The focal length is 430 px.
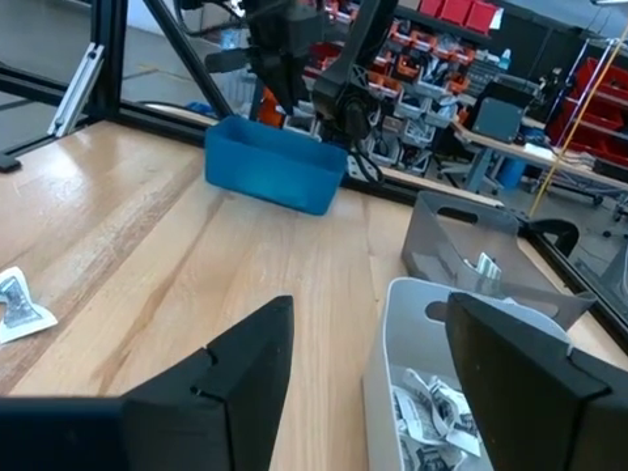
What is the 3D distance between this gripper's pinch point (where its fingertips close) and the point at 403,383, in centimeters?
23.6

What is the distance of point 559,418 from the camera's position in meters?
0.061

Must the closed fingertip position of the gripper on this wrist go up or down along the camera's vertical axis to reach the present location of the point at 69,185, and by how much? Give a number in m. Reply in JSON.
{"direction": "up", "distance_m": 0.073}

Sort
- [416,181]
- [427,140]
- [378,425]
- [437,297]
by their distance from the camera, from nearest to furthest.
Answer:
[378,425], [437,297], [416,181], [427,140]

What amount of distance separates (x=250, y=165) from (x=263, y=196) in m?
0.044

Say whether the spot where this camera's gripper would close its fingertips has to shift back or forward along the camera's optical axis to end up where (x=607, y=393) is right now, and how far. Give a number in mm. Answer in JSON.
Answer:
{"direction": "back", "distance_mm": 52}

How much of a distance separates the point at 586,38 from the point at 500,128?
2.401 m

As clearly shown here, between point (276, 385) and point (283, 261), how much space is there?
14.13 inches

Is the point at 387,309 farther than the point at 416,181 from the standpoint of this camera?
No

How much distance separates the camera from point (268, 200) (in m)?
0.562

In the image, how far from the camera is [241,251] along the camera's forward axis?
43.9cm

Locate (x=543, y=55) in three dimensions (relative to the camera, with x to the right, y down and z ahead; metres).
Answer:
(2.042, -1.600, 3.677)

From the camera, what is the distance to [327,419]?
0.284 m

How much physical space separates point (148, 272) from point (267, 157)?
0.741 feet

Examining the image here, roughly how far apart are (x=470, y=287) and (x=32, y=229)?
0.387 metres

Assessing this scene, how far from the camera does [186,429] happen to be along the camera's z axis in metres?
0.048

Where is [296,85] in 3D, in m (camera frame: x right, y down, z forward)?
(-0.023, -0.200, 0.567)

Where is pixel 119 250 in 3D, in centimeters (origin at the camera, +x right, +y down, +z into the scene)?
(-17.4, 1.4, 38.6)

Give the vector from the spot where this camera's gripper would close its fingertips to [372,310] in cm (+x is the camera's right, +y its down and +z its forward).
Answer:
(4.2, 5.4, 30.0)

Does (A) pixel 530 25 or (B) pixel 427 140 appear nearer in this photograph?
(B) pixel 427 140

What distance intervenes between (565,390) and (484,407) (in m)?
0.028

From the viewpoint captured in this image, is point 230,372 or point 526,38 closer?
point 230,372

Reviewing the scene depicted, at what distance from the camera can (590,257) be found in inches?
119.20

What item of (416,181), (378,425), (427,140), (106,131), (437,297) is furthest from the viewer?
(427,140)

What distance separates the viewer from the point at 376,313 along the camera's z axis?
40.8 cm

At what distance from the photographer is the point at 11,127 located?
8.015ft

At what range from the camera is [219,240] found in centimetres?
44.8
